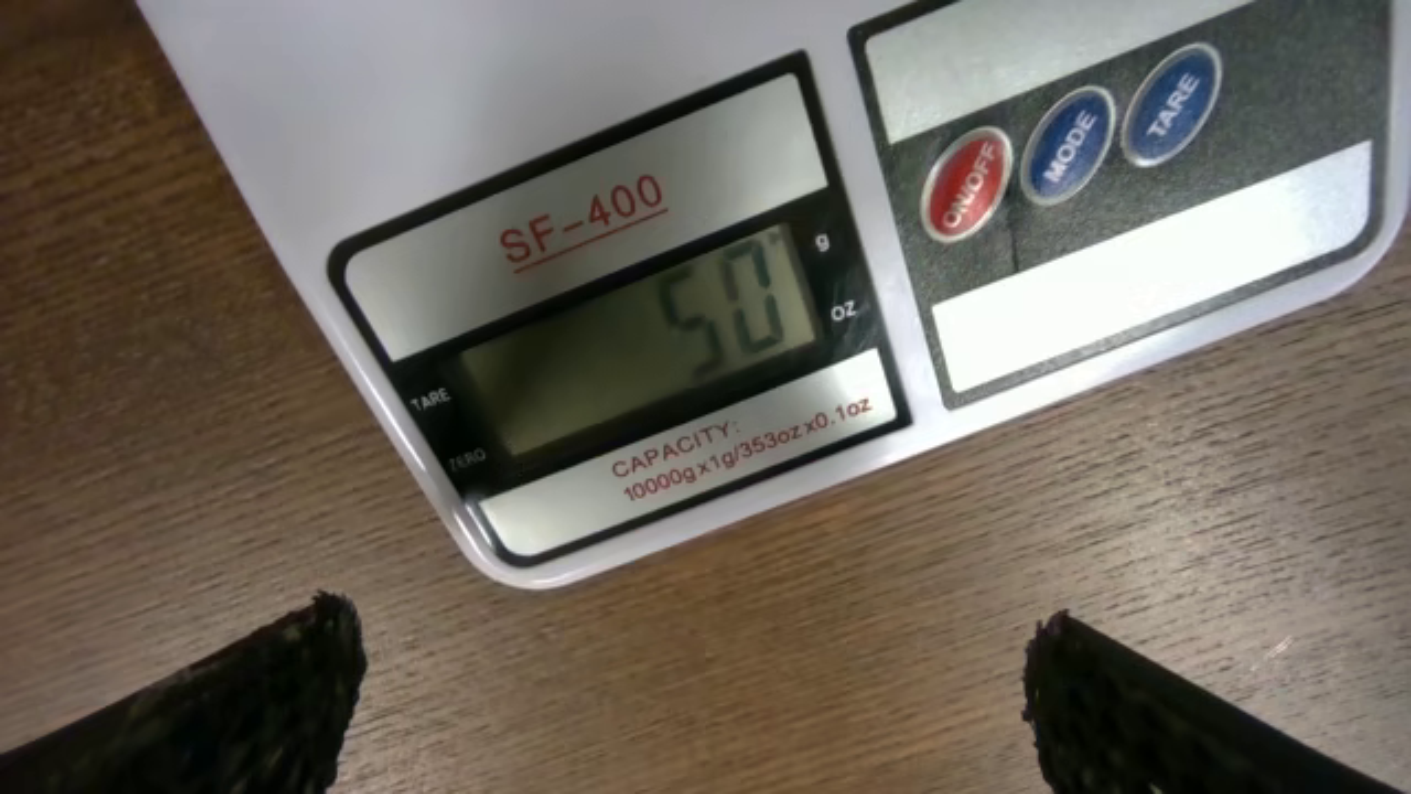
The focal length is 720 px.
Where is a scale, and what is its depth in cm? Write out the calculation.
Location: (708, 245)
Edge pixels: (300, 294), (1332, 294)
Size in the image = 1332 - 300 = 1032 px
Real size ~ 15.0 cm
Depth = focal length * real size / size in the image = 720 * 15.0 / 1032 = 10.5 cm
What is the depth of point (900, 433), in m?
0.111
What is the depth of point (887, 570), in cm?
13.4
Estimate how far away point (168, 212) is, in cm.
11.1
